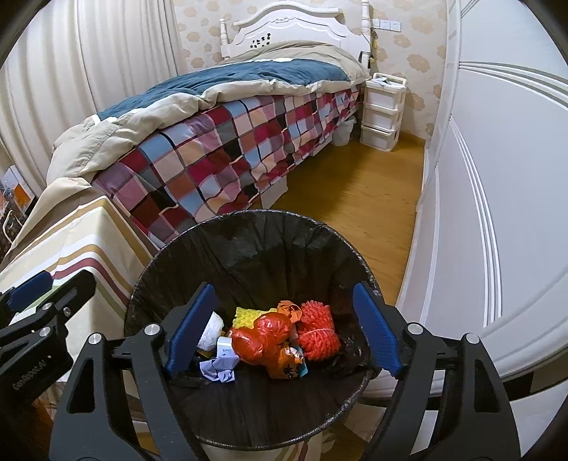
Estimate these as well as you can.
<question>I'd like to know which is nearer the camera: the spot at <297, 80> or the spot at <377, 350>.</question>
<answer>The spot at <377, 350> is nearer.</answer>
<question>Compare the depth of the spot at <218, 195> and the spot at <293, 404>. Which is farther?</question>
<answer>The spot at <218, 195> is further away.</answer>
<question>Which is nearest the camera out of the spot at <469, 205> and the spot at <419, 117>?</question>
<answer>The spot at <469, 205> is in front.</answer>
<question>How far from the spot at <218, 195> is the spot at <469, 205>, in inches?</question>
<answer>Close to 24.7 inches.</answer>
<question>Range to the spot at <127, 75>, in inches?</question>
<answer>The spot at <127, 75> sits about 48.0 inches away.</answer>
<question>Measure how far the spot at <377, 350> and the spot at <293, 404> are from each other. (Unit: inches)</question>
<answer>Estimated: 6.0 inches.</answer>
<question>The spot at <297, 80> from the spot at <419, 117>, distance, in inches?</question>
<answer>Straight line: 52.4 inches.</answer>
